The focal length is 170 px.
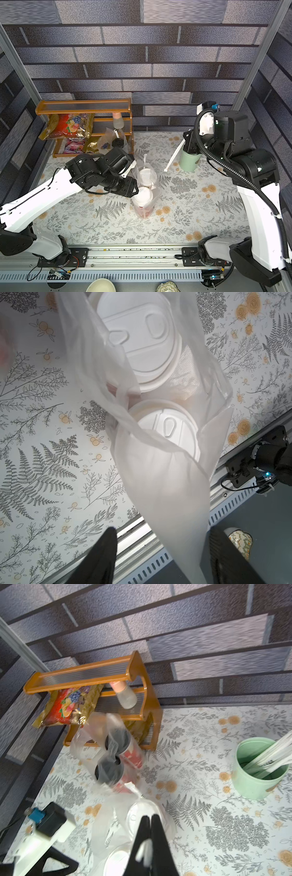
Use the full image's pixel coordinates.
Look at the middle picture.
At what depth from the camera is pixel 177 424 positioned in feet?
0.527

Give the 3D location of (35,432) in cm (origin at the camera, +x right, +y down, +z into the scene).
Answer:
(-17.3, -0.8, 29.5)

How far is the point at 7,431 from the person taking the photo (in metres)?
0.286

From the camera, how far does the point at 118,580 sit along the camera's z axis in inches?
14.32

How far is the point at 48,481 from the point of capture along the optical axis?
0.309 metres

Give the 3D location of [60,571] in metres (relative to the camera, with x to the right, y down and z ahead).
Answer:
(-0.151, 0.223, 0.332)

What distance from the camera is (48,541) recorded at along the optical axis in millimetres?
320

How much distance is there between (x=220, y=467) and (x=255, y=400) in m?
0.177

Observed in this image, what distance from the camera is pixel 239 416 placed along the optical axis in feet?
1.311

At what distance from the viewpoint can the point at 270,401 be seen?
1.378ft

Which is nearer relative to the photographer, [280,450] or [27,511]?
[27,511]

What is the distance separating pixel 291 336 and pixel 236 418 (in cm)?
25.6

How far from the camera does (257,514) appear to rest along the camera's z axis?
0.448 meters

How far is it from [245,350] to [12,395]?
0.460 m

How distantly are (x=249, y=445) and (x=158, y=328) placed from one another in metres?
0.378

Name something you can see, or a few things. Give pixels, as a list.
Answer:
- clear plastic carrier bag [165,482]

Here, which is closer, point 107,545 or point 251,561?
point 107,545

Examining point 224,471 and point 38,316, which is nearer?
point 38,316
